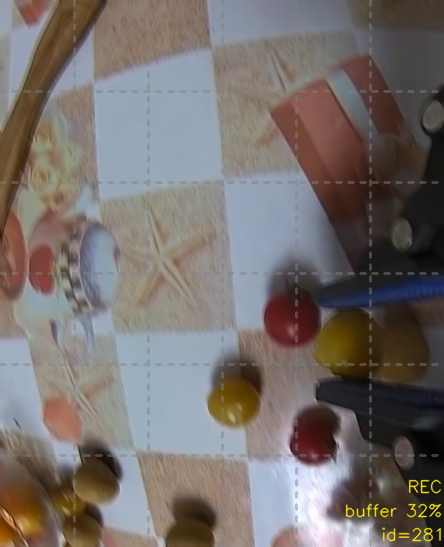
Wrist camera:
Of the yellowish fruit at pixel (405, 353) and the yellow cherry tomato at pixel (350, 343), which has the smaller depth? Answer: the yellow cherry tomato
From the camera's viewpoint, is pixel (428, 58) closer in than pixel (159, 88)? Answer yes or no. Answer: yes
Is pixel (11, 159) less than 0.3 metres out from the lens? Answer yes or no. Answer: yes
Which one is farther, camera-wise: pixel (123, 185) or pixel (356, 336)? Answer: pixel (123, 185)
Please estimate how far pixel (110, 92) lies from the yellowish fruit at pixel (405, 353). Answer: 0.180 metres
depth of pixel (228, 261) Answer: 0.173 metres
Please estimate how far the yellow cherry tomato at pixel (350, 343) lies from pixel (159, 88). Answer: 0.144 metres
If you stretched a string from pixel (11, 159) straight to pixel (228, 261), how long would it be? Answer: 0.134 metres
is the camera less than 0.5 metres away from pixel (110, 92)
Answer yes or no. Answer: yes
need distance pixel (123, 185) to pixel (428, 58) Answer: 0.152 metres
